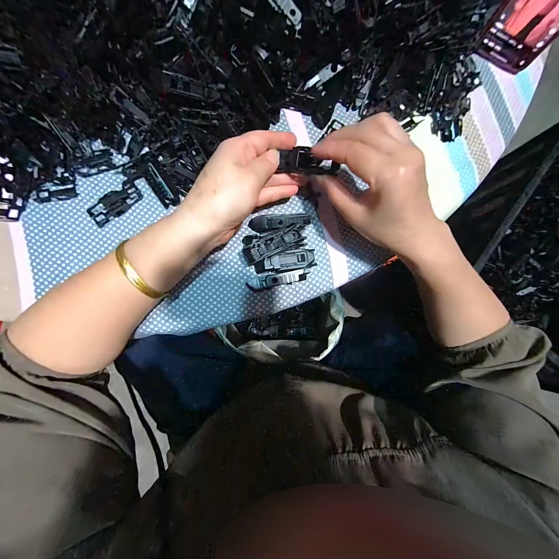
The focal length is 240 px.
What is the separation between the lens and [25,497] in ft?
0.51

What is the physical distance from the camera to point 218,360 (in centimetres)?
45.4

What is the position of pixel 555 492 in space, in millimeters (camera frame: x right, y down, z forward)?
(190, 147, 165)

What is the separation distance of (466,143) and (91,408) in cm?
49.1

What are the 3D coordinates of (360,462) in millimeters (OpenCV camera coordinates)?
(75, 168, 220)

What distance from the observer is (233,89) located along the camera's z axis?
9.99 inches

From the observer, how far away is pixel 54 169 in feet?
0.82

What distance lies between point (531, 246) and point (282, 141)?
76.9cm

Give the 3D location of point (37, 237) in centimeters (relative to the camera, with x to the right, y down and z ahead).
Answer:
(-24.8, -4.3, 24.4)

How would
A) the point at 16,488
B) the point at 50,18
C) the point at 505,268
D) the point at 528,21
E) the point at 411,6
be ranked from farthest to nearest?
the point at 505,268 > the point at 528,21 > the point at 411,6 > the point at 50,18 > the point at 16,488

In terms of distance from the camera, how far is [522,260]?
0.64 m

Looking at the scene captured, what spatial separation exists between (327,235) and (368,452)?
0.22 metres

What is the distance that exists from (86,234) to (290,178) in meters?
0.22

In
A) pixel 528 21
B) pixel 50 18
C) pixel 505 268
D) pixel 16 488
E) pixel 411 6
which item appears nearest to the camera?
pixel 16 488

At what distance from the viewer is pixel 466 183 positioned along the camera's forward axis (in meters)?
0.29

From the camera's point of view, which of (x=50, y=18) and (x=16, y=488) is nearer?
(x=16, y=488)

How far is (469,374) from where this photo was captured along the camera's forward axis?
24.2cm

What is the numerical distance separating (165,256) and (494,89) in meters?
0.46

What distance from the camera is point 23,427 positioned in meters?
0.17

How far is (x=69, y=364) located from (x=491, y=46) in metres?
0.59

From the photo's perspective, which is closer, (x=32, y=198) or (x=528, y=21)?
(x=32, y=198)

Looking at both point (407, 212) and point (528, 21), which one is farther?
point (528, 21)

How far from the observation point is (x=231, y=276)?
25.9cm
